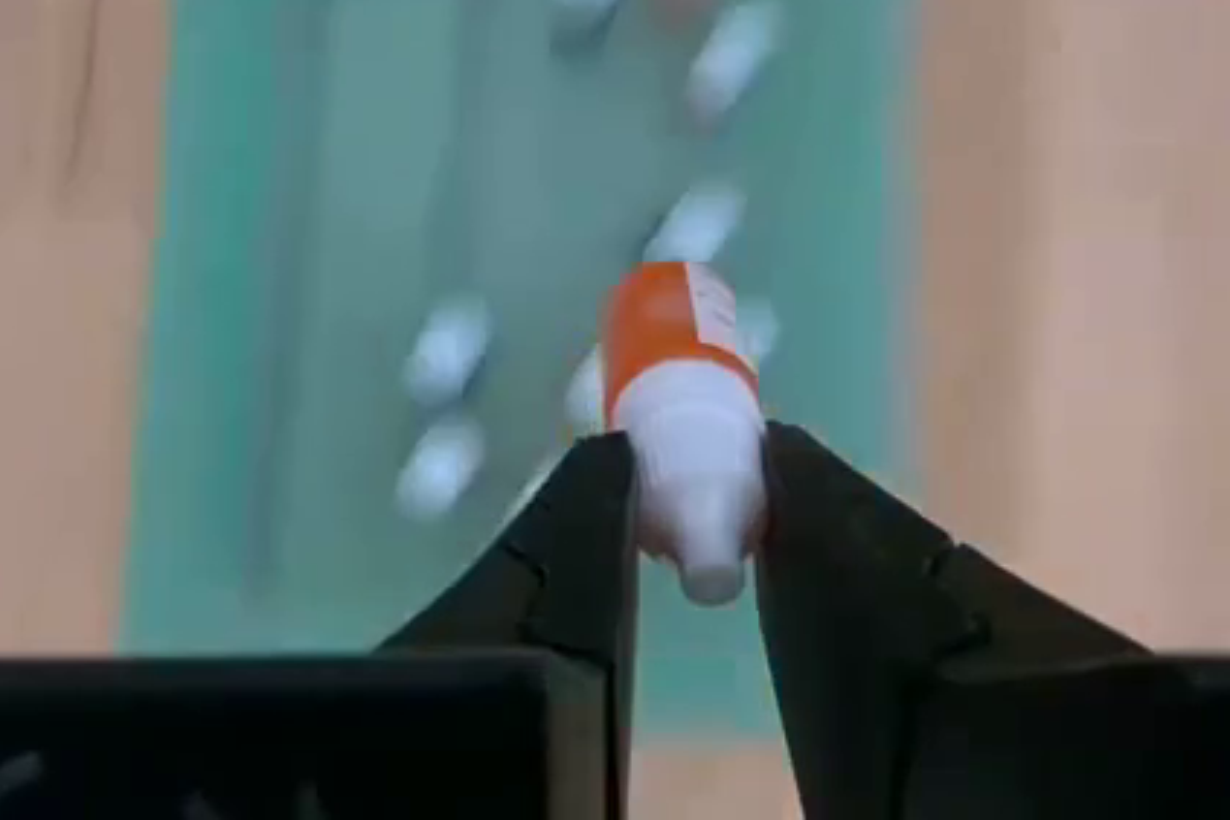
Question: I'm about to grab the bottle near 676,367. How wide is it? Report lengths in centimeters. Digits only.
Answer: 1.2

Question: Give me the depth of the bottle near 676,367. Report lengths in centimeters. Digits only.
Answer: 8.8

